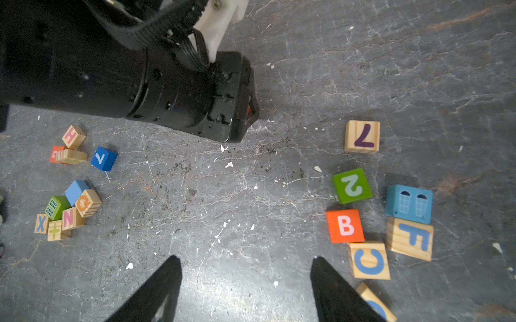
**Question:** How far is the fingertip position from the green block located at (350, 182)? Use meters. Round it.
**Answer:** Around 0.14 m to the green block located at (350, 182).

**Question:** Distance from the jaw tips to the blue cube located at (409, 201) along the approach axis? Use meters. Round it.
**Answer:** Close to 0.07 m.

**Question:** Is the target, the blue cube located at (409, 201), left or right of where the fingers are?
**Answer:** I'm going with right.

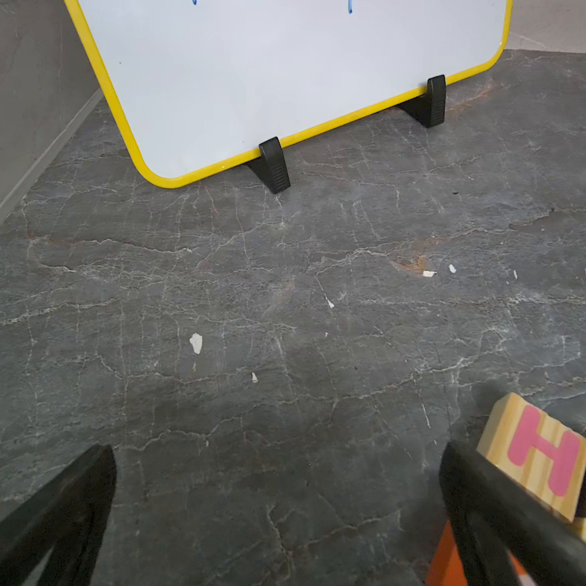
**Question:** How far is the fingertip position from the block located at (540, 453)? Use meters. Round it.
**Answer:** Around 0.10 m to the block located at (540, 453).

